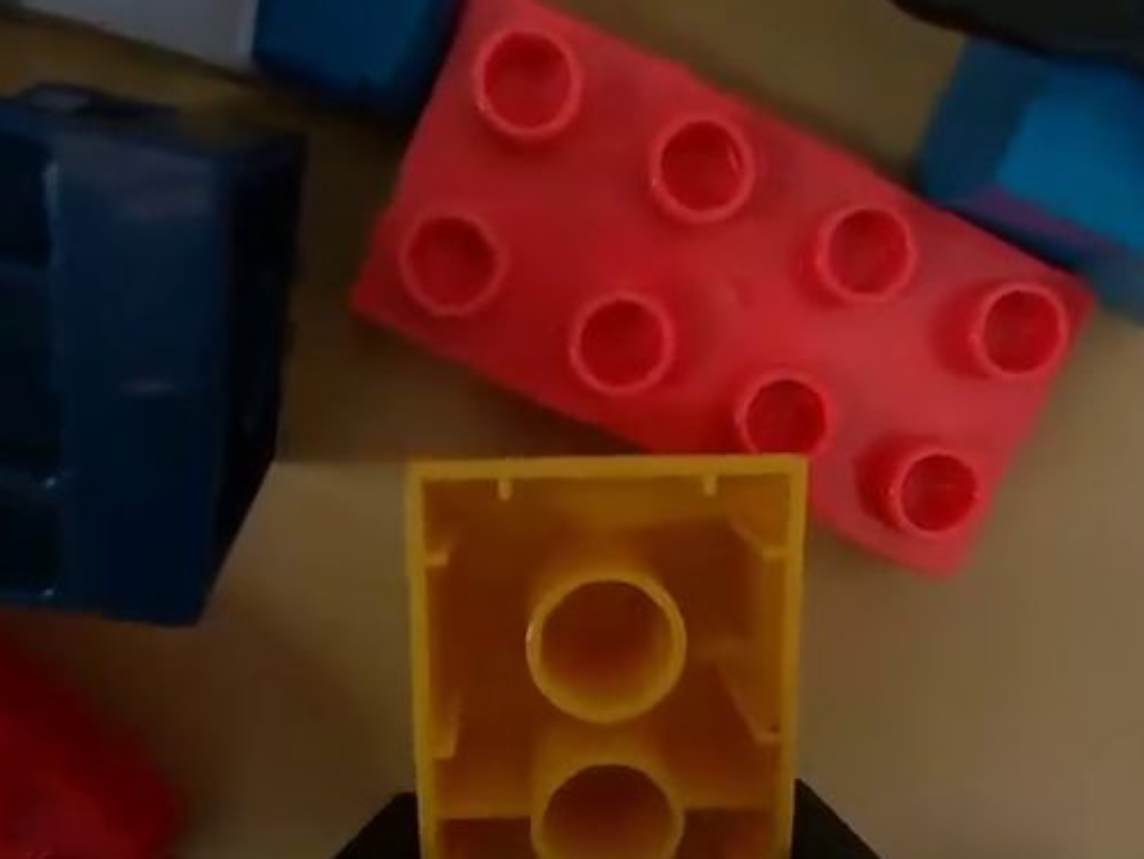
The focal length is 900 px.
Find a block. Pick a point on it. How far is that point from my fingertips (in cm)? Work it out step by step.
Where the fingertips would meet: pixel (603, 837), depth ≈ 9.5 cm
Block: pixel (607, 600), depth ≈ 8.0 cm
Ahead = object depth - fingertip depth = 8.0 - 9.5 = -1.5 cm
Right of the fingertips ≈ 0.0 cm
Down from the fingertips ≈ -2.7 cm
Straight-line distance = √(ahead² + right² + down²) = √((-1.5)² + 0.0² + (-2.7)²) = 3.1 cm
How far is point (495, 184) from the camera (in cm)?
7.8
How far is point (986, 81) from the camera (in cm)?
8.3
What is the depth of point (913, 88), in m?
0.092
